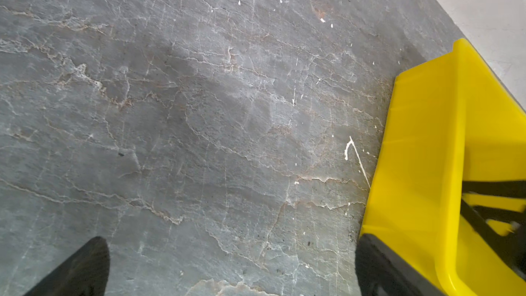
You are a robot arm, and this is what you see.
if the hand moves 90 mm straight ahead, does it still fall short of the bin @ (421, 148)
Yep
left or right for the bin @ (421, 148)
Easy: right.
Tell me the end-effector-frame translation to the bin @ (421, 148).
You'd move 174 mm to the right, 43 mm down and 129 mm forward.
